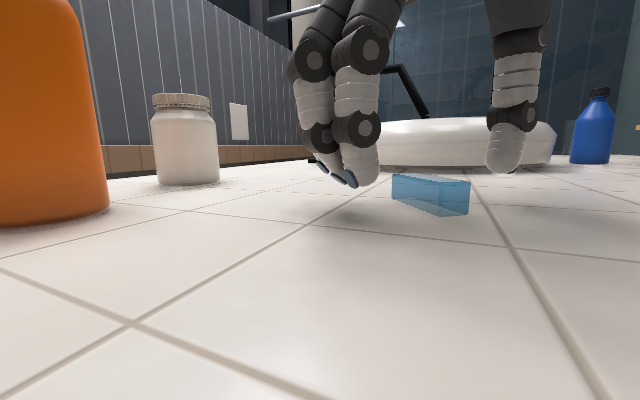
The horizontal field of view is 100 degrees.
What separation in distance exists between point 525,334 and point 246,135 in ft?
3.842

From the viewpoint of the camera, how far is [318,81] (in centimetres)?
15.2

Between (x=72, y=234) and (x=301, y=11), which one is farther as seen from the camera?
(x=301, y=11)

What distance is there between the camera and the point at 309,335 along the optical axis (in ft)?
0.215

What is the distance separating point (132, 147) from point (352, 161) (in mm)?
783

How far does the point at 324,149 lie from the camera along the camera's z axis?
162mm

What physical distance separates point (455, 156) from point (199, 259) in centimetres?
41.9

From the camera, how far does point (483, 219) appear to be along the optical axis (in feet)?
0.539

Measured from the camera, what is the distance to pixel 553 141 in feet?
1.527

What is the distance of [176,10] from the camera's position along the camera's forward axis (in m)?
0.822

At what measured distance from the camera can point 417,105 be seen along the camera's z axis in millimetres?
614

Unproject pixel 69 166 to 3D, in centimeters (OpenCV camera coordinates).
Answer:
(-15.8, -2.1, 17.2)

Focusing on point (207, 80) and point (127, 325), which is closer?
point (127, 325)

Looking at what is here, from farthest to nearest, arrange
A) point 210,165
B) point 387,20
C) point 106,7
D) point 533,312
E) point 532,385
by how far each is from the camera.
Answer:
point 106,7 → point 210,165 → point 387,20 → point 533,312 → point 532,385

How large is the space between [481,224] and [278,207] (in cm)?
13.5

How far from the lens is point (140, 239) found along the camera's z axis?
13.9cm

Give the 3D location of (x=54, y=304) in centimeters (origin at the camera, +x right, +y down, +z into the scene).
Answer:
(-7.9, 3.1, 8.1)

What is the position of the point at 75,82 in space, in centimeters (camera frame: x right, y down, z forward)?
(-15.7, -7.5, 17.5)

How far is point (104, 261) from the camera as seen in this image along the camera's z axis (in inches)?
4.42

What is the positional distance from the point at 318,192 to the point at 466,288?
0.648 feet

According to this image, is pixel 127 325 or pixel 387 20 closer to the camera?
pixel 127 325

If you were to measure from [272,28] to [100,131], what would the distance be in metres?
1.062

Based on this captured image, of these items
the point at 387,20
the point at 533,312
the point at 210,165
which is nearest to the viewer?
the point at 533,312
